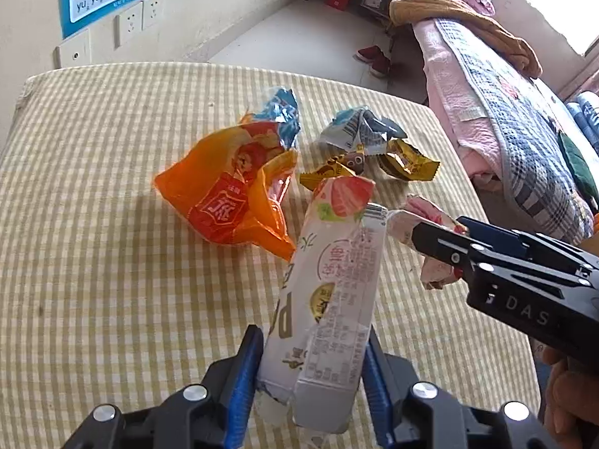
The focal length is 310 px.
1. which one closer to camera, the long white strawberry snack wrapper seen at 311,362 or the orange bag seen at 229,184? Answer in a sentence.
Comparing how far the long white strawberry snack wrapper seen at 311,362 and the orange bag seen at 229,184 are from the camera, the nearer is the long white strawberry snack wrapper.
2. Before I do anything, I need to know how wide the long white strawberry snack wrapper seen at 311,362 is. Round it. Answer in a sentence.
The estimated width of the long white strawberry snack wrapper seen at 311,362 is 3cm.
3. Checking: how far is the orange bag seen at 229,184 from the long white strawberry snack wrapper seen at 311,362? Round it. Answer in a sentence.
The distance separating the orange bag seen at 229,184 and the long white strawberry snack wrapper seen at 311,362 is roughly 14cm.
